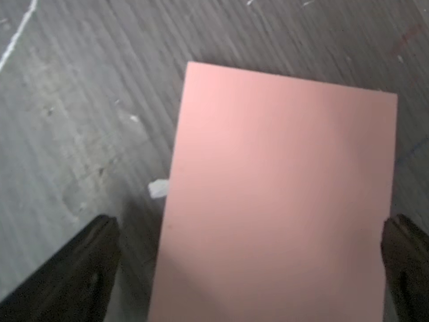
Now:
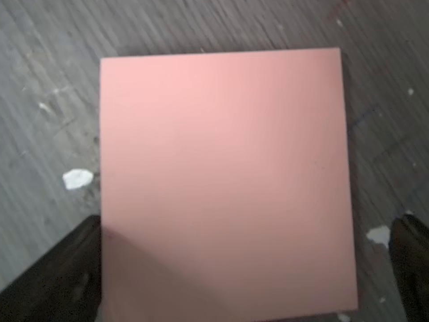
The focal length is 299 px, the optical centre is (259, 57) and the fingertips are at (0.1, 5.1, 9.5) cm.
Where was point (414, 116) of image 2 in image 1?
out of view
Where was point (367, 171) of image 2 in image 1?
[421, 196]
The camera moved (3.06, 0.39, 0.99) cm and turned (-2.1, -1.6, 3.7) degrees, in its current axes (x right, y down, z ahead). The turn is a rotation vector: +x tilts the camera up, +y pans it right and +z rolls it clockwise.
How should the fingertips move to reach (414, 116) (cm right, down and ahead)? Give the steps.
Same point in image 1: out of view, so can't triangulate
Estimated depth ≈ 10.7 cm
Right of the camera = (x - centre x) · depth / focal length = (414 - 259) · 10.7 / 299 = 5.5 cm
Down from the camera = (y - centre y) · depth / focal length = (116 - 57) · 10.7 / 299 = 2.1 cm
From the fingertips = (right, down, depth) - fingertips = (5.5, 2.1, 10.7) - (0.1, 5.1, 9.5) = (5.4, -3.0, 1.2) cm
If I closed now, would that point be between the fingertips? no
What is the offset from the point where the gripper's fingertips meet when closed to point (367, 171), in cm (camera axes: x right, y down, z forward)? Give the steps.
Same point in image 1: (421, 196)
Lens distortion: small
With the camera's turn undone = (421, 196) rotated by (2.1, 1.6, -3.7) degrees = (438, 174)
Shift in x = 438 - 367 = 71 px
Pixels from centre = 438 - 259 = 179 px
Depth = (focal length · move right - pixels from centre · move ahead) / shift = (299 · 3.06 - 179 · 0.99) / 71 = (914.94 - 177.21) / 71 = 737.73 / 71 = 10.4 cm
Right of the camera ≈ 3.8 cm
Down from the camera ≈ 3.7 cm
From the fingertips = (right, down, depth) - fingertips = (3.8, 3.7, 10.4) - (0.1, 5.1, 9.5) = (3.7, -1.4, 0.9) cm
If I closed now, would that point be between the fingertips? maybe
